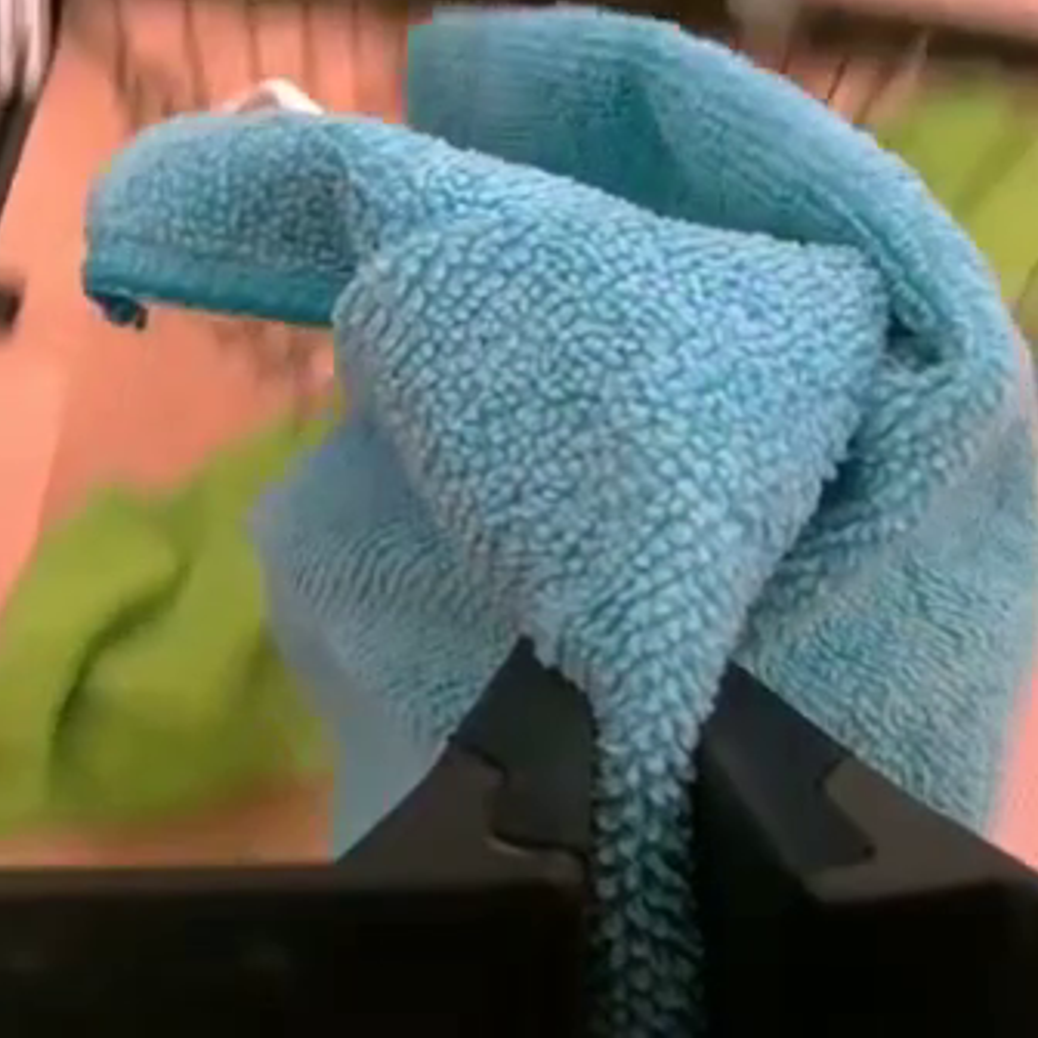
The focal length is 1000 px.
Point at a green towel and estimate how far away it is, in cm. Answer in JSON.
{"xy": [131, 712], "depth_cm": 25.6}
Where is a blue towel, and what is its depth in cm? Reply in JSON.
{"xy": [678, 461], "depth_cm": 8.7}
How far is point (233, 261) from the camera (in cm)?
11.2
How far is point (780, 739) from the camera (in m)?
0.077
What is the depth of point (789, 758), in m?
0.073
